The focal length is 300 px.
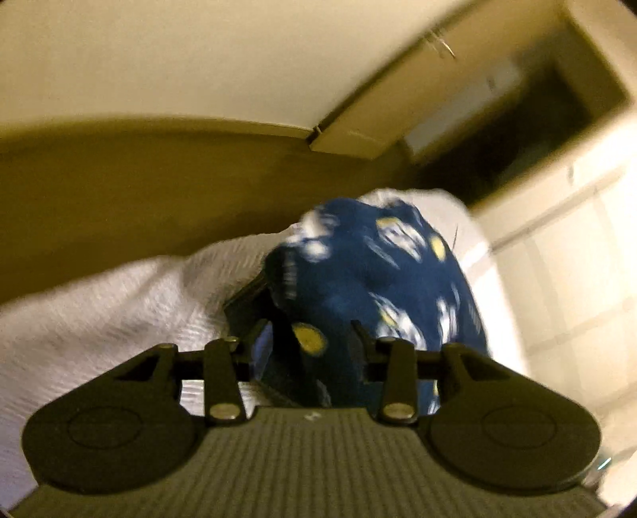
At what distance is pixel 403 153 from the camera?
2.838m

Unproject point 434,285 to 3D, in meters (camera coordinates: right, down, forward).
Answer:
(0.126, 0.028, 0.297)

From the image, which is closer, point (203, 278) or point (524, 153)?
point (203, 278)

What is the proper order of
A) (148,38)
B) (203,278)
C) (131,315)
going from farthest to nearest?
(148,38) > (203,278) > (131,315)

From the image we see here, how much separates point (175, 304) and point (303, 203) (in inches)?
48.80

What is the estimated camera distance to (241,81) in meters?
1.016

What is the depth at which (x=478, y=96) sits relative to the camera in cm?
225.8

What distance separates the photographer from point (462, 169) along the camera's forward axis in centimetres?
265.9

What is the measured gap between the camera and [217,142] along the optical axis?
1.215 m

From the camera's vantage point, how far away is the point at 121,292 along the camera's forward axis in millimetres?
222

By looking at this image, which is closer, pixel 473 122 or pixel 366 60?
pixel 366 60

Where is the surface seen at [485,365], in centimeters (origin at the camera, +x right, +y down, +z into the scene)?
(5.3, 3.3, 7.7)

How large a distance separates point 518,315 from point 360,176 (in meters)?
1.513

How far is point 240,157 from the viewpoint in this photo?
1279 mm

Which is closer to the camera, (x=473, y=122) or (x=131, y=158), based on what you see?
(x=131, y=158)

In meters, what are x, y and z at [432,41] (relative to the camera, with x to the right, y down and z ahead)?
(0.586, -1.080, 1.099)

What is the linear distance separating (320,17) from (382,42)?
41.6cm

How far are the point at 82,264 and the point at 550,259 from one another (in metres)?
2.446

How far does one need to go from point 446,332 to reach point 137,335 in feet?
0.968

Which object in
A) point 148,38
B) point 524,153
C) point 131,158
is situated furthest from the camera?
point 524,153

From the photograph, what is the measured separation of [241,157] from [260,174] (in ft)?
0.394

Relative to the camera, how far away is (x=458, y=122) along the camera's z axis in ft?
8.158

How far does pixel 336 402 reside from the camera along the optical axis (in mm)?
216
